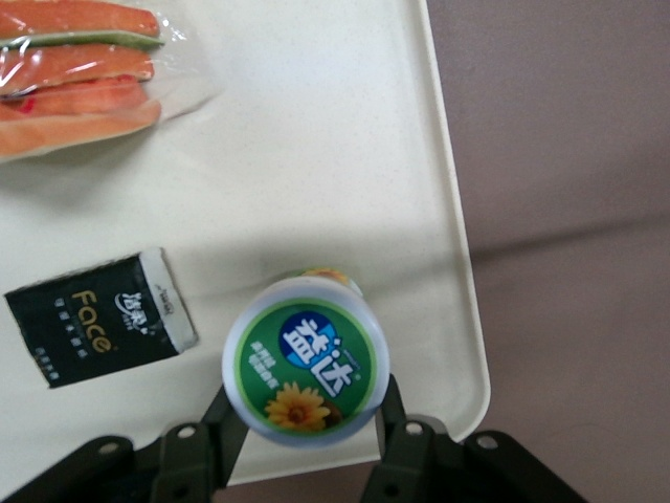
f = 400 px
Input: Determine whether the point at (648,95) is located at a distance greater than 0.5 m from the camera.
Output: no
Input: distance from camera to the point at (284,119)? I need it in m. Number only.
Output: 0.198
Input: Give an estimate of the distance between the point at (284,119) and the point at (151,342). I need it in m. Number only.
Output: 0.126
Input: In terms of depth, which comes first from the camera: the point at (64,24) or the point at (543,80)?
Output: point at (64,24)
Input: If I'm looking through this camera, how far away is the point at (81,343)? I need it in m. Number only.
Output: 0.194
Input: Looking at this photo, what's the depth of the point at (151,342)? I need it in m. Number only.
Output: 0.194
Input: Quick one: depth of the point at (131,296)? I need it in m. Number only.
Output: 0.190
